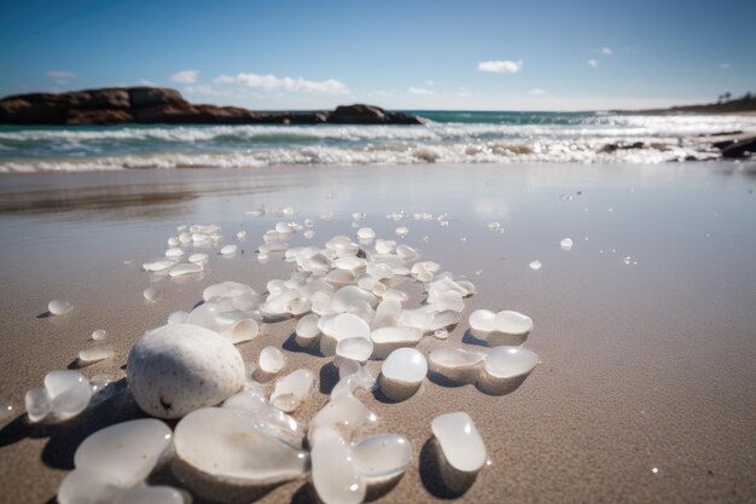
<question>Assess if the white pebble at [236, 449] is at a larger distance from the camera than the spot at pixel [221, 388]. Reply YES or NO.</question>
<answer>NO</answer>
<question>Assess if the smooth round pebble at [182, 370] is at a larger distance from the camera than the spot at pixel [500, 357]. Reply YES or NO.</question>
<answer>NO</answer>
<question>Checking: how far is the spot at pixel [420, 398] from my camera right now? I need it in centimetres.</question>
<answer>30.6 centimetres</answer>
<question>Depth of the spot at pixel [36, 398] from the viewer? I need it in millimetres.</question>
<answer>280 millimetres</answer>
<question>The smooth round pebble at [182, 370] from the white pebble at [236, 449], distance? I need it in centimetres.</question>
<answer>5.3 centimetres</answer>
